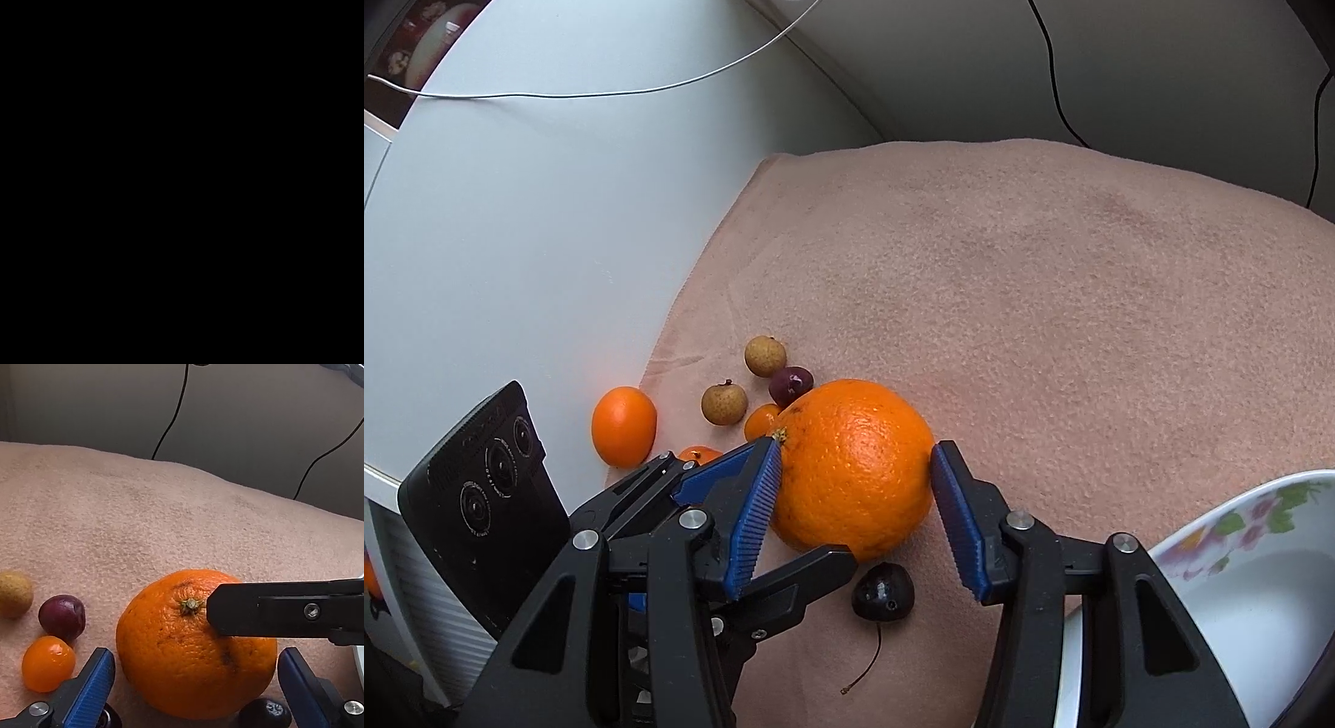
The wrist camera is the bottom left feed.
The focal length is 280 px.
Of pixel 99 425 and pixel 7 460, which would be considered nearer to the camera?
pixel 7 460

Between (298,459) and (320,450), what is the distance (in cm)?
4.1

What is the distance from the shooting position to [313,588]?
8.0cm

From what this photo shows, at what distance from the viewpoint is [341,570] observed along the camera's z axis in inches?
9.45

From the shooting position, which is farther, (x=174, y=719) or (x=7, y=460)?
(x=7, y=460)

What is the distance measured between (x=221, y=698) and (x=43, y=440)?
418 millimetres

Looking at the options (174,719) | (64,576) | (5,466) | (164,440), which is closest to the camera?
(174,719)

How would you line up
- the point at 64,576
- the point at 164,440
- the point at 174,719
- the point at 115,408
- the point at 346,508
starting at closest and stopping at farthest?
the point at 174,719, the point at 64,576, the point at 115,408, the point at 164,440, the point at 346,508

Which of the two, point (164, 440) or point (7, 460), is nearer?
point (7, 460)

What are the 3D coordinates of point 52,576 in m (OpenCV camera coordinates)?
(-0.077, 0.016, 0.154)

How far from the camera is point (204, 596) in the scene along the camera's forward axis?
0.360 ft

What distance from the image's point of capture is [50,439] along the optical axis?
0.370 m

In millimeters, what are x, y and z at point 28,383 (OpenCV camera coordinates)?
(-214, -233, 304)

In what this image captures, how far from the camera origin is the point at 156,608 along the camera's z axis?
0.354 feet

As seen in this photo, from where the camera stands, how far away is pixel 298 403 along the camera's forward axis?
1.110 feet

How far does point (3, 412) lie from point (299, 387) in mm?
425

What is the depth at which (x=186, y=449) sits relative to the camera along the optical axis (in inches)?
15.34

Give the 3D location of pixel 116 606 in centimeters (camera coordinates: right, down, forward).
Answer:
(-3.7, 3.3, 15.4)

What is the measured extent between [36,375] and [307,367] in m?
0.363

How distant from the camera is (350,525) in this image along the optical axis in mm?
310

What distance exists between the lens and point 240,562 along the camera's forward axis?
20.4 cm

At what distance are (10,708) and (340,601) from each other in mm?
142

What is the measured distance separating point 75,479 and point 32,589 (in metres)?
0.113
